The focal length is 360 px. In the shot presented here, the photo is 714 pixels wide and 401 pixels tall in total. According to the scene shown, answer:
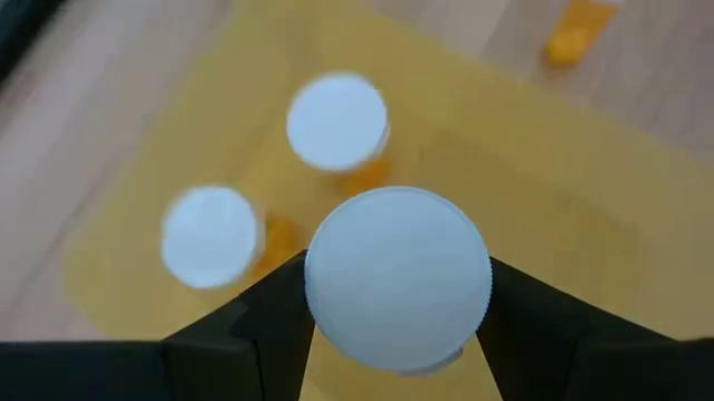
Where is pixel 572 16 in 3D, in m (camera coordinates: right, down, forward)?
(0.113, -0.097, 0.188)

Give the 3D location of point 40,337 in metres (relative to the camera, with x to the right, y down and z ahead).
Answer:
(-0.203, 0.088, 0.230)

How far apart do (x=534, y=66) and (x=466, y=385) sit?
0.624ft

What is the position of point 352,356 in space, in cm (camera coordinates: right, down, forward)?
(-0.1, 3.5, 7.9)

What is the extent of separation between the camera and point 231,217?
0.501ft

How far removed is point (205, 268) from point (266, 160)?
0.320 feet

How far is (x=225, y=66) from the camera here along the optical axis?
0.818 feet

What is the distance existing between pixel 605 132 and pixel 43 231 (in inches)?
14.32

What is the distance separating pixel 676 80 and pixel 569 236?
0.112 meters

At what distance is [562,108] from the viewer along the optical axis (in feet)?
0.697

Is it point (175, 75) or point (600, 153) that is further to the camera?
point (175, 75)

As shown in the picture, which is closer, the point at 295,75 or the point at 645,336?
the point at 645,336

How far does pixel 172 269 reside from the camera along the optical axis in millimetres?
154

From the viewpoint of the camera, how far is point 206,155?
23.8 centimetres

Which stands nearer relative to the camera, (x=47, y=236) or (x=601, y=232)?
(x=601, y=232)

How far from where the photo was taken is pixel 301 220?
0.725ft

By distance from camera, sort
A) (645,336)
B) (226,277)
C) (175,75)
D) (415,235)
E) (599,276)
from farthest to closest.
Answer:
(175,75)
(599,276)
(226,277)
(415,235)
(645,336)

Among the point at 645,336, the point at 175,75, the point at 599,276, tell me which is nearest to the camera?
the point at 645,336

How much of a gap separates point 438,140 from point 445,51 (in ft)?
0.195

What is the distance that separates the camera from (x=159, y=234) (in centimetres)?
23.2

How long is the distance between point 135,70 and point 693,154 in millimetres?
357

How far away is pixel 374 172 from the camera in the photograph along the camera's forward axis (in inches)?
8.38

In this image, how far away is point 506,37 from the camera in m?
0.226
